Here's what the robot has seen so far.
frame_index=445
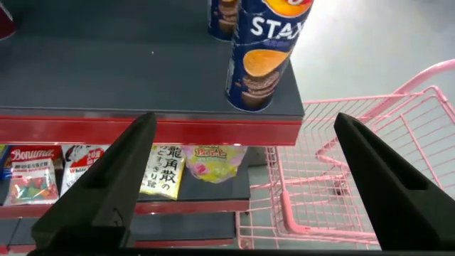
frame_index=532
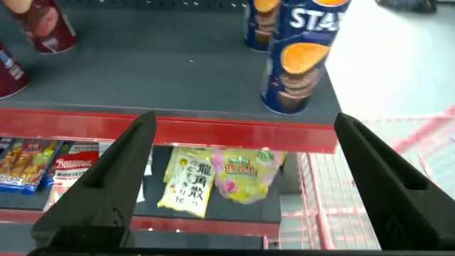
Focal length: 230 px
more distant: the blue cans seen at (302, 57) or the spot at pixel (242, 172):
The spot at pixel (242, 172)
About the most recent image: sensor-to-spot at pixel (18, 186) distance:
65.1 centimetres
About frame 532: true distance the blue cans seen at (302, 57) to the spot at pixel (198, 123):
14.3 centimetres
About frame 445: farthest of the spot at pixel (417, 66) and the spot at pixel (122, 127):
The spot at pixel (417, 66)
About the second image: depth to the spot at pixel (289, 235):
106.7 centimetres
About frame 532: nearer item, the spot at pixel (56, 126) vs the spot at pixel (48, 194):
The spot at pixel (56, 126)
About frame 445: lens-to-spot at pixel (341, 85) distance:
183.9 centimetres
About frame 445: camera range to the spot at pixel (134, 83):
31.8 centimetres
